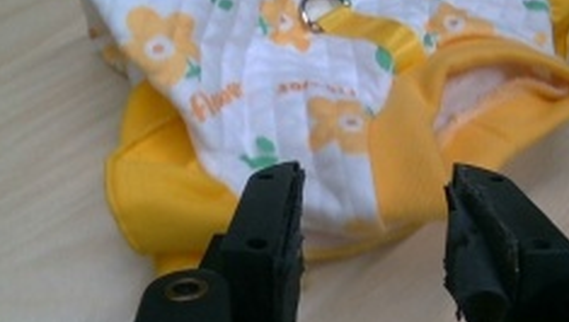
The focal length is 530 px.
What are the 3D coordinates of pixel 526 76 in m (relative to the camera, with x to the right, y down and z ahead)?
(0.100, -0.035, 0.209)

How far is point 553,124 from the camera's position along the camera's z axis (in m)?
0.197

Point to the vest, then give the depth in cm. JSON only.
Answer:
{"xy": [340, 73], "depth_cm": 20.1}

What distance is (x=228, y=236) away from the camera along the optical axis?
0.080 metres

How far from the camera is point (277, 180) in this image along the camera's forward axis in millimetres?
98

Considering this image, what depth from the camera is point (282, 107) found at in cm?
18.7

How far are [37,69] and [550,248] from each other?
213 mm

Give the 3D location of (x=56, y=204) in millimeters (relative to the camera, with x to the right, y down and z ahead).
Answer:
(-79, 15, 190)

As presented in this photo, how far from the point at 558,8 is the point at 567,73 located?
0.203ft

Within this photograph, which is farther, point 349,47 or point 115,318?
point 349,47

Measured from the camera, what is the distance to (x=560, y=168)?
0.221 meters

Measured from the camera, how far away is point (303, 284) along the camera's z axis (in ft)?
0.591

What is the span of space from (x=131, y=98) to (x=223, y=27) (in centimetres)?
4.4

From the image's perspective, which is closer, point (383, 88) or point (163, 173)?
point (163, 173)

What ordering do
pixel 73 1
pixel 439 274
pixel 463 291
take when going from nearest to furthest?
pixel 463 291 < pixel 439 274 < pixel 73 1

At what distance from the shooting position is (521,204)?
8.4 centimetres

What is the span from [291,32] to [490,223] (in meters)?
0.156

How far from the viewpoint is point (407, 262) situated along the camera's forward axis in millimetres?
188
